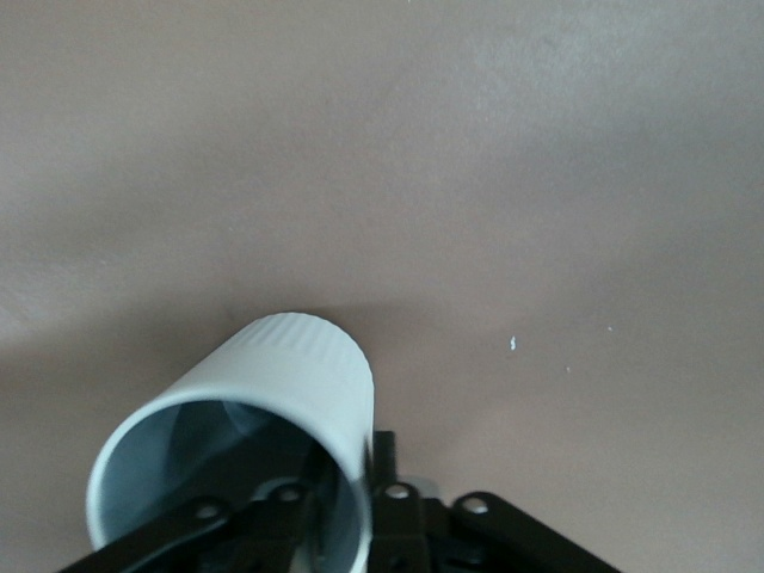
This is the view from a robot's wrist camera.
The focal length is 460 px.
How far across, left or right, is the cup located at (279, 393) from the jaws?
Left by 1.9 centimetres
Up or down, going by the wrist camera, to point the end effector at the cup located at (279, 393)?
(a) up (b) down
(a)
